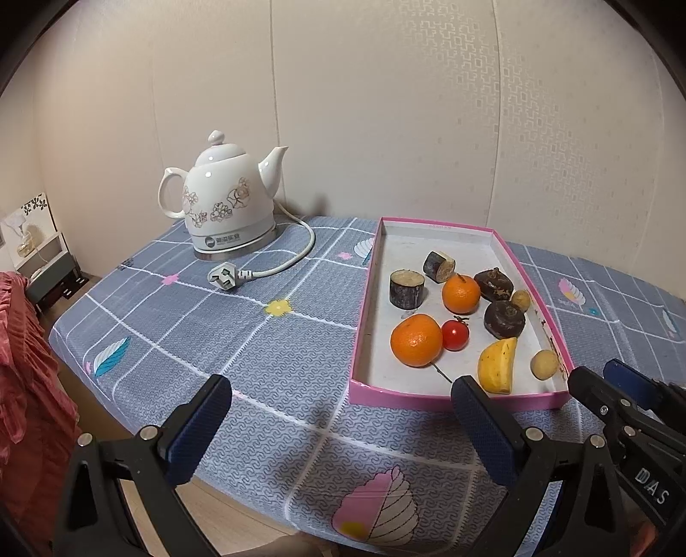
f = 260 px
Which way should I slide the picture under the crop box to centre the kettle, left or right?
right
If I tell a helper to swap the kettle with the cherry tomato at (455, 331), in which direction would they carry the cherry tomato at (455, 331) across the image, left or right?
left
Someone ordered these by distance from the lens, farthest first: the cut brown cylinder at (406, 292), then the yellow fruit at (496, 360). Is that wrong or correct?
correct
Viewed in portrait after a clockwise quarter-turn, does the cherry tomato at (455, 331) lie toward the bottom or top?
bottom
